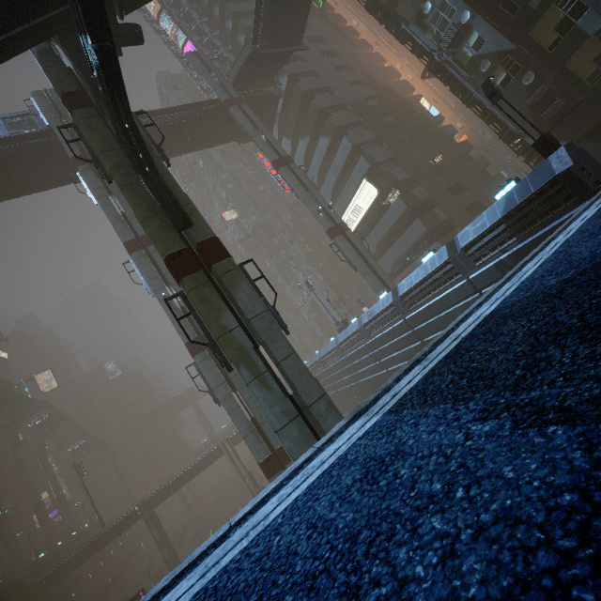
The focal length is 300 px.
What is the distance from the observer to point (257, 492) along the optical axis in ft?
140

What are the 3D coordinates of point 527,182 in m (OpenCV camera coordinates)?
(9.55, -4.96, 12.65)

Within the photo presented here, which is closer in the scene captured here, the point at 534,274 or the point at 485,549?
the point at 485,549

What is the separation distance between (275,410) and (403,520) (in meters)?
8.65

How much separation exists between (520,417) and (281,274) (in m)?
66.3

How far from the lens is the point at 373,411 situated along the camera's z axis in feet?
11.9

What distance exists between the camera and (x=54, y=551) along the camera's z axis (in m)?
44.6

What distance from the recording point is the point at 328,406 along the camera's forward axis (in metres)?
10.1

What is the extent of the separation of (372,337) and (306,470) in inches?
929

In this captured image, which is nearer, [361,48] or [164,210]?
[164,210]

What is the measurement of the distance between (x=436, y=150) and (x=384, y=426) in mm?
41196

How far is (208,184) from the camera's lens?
71.7m

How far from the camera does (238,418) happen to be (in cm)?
1917

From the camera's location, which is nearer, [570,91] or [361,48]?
[570,91]

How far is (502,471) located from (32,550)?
8942cm

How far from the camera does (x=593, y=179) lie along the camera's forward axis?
1109 cm

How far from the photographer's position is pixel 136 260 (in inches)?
854

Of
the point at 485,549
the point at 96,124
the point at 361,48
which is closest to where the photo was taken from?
the point at 485,549

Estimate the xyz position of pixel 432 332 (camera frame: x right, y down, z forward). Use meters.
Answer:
(8.64, 2.12, 19.67)

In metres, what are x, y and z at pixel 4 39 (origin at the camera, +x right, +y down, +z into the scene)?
(-11.54, -10.15, 11.70)

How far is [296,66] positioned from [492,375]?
143 ft

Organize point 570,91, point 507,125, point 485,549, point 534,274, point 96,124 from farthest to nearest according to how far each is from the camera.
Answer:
point 507,125, point 570,91, point 96,124, point 534,274, point 485,549

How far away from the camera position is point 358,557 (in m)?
1.44
